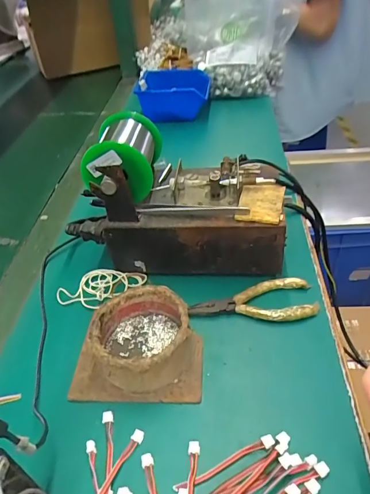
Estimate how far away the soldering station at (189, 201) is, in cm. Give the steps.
Opposite edges: (65, 226), (285, 226)
Real size across the view ~ 23.5 cm
Size in the image = 285 - 65 = 220 px
Focal length ~ 380 px
Distance = focal length * real size / size in the image = 380 * 23.5 / 220 = 40.6 cm
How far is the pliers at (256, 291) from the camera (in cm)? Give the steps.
Opposite edges: (191, 315), (316, 304)
Real size across the view ~ 12.2 cm
Size in the image = sqrt((316 - 191)**2 + (315 - 304)**2) = 125 px
Distance = focal length * real size / size in the image = 380 * 12.2 / 125 = 37.1 cm
